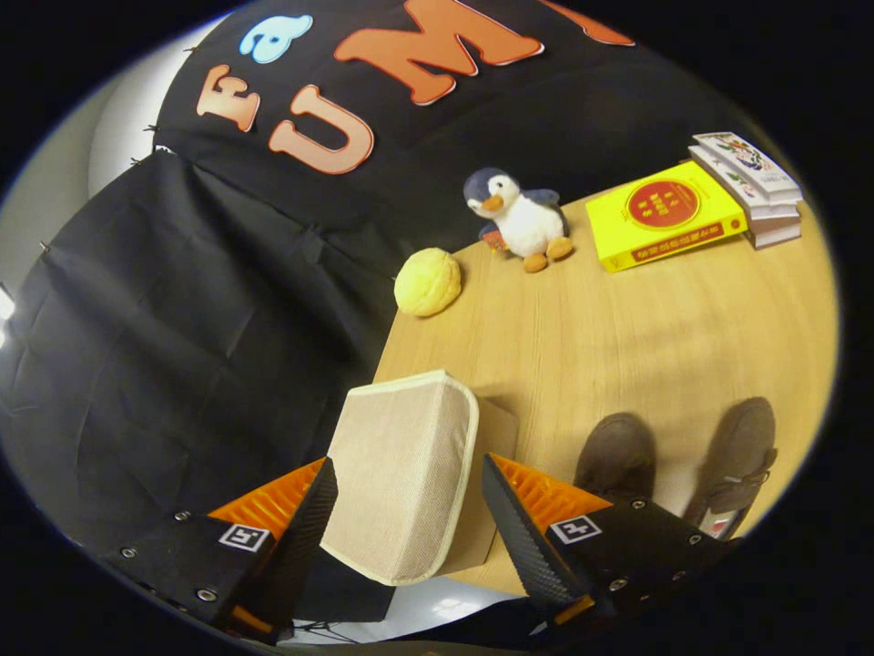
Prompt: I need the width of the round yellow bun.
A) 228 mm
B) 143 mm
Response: B)

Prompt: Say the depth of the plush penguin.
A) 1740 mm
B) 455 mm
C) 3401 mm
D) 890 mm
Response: B)

